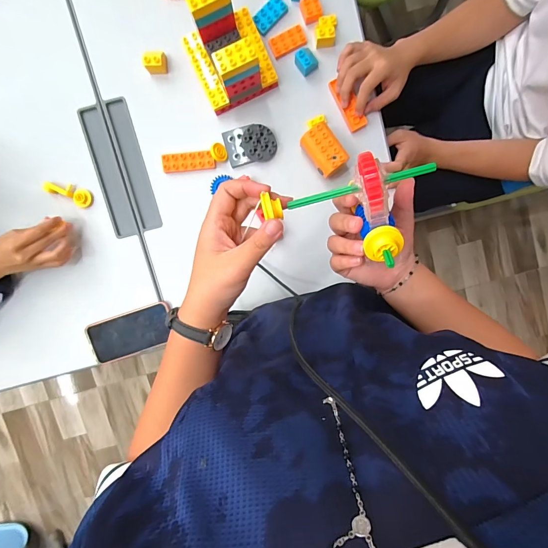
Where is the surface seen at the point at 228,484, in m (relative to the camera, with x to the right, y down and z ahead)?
(-0.025, 0.116, 0.176)

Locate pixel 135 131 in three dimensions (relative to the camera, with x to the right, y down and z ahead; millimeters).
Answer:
(-249, -256, 622)

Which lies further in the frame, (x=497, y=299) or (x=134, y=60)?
(x=497, y=299)

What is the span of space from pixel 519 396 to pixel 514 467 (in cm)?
4.2

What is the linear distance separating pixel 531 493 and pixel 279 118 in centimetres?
62.2

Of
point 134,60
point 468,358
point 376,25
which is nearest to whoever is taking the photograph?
point 468,358

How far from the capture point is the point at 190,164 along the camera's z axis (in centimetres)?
61.5

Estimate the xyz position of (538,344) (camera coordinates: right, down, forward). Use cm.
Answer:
(102.1, 27.3, 119.1)

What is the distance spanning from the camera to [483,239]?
3.979 ft

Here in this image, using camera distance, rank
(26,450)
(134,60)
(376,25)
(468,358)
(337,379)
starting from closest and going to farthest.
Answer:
(468,358), (337,379), (134,60), (376,25), (26,450)

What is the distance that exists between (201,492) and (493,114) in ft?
2.804

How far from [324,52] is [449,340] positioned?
22.91 inches

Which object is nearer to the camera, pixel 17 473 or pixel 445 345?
pixel 445 345

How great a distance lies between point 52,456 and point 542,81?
188.3 cm

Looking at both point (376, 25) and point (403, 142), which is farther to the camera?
point (376, 25)

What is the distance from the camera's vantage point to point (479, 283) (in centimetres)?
121.3

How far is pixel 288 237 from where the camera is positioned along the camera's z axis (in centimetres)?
62.9

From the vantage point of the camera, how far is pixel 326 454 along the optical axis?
0.597 ft

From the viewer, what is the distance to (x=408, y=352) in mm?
217

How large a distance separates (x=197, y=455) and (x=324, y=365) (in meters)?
0.107

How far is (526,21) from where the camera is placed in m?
0.614

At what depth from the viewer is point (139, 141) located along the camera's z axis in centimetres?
62.2

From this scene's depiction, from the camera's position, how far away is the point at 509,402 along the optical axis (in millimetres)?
173
